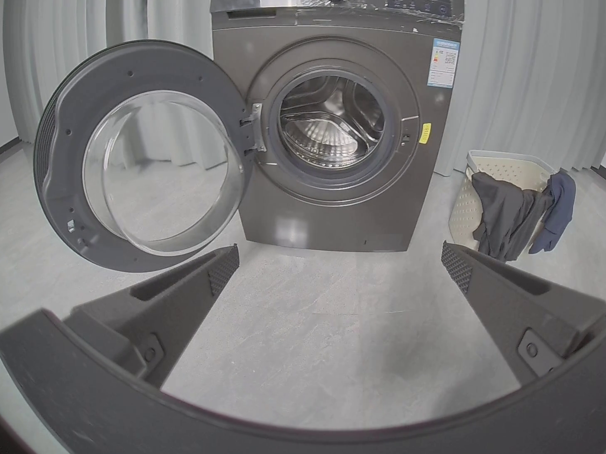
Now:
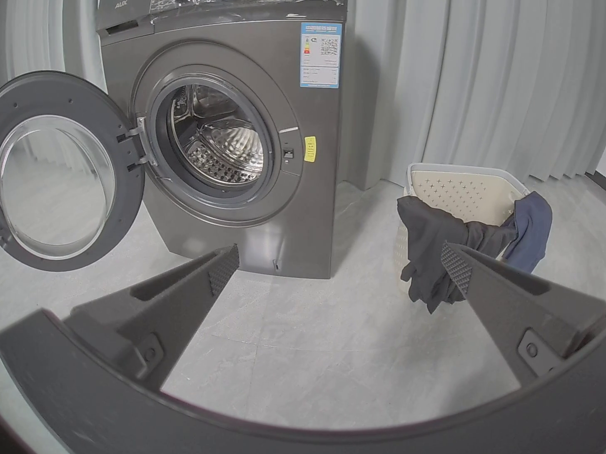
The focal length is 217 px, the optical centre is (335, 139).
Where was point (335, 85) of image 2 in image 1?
[450, 86]
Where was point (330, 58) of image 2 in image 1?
[450, 66]
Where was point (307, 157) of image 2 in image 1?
[422, 140]
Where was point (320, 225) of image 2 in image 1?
[415, 198]
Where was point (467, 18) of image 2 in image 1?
[500, 31]
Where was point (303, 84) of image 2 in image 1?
[429, 83]
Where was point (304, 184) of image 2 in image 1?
[411, 164]
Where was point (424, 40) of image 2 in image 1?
[466, 49]
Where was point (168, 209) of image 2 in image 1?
[266, 195]
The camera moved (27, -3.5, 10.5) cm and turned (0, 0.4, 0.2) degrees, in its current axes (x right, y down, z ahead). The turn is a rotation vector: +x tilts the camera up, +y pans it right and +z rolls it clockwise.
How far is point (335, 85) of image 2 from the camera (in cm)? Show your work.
In image 1: (450, 86)
Lens distortion: too large to triangulate
Depth ≈ 37.0 cm
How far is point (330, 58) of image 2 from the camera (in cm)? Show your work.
In image 1: (450, 66)
Lens distortion: too large to triangulate
Depth ≈ 35.1 cm
